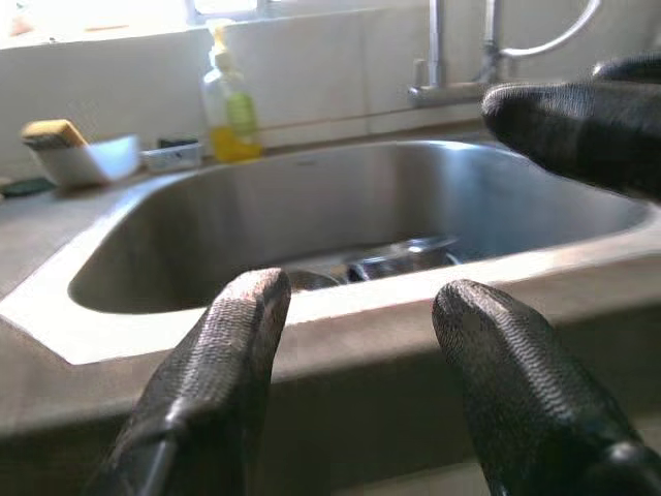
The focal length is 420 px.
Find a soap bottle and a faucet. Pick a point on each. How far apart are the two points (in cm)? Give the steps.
Soap bottle: at (225, 97), depth ≈ 59.8 cm
Faucet: at (430, 92), depth ≈ 59.7 cm
Offset in the image plane ≈ 29.2 cm
Depth offset = 59.8 − 59.7 = 0.1 cm
Straight-line distance = √(offset in the image plane² + depth offset²) = √(29.2² + 0.1²) = 29.2 cm
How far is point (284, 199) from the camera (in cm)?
67.3
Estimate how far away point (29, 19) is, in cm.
74.3
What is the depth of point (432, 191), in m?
0.640
